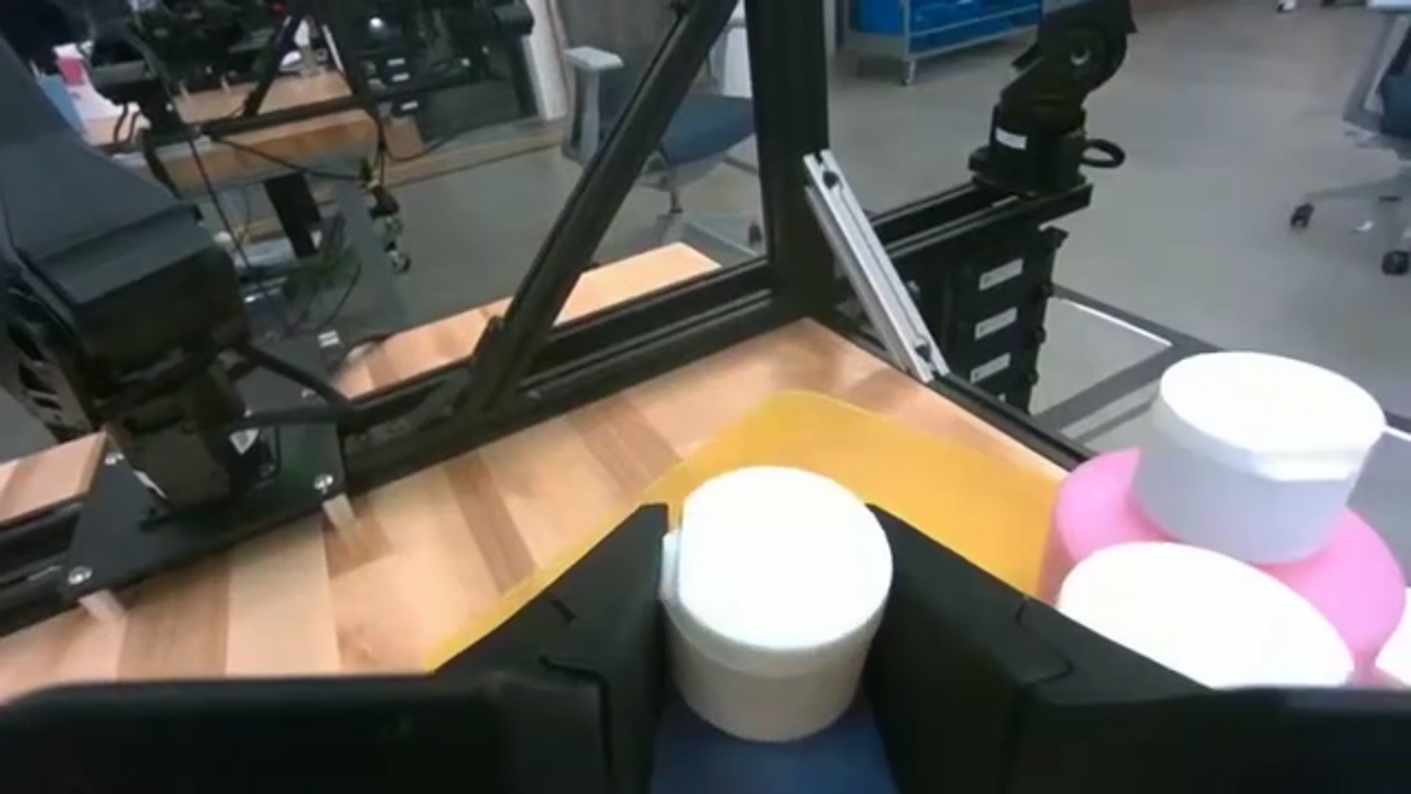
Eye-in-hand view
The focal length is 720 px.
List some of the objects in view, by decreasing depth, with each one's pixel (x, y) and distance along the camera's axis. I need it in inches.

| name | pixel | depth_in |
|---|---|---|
| blue office chair | [711, 95] | 96.3 |
| yellow plastic mat | [991, 510] | 12.4 |

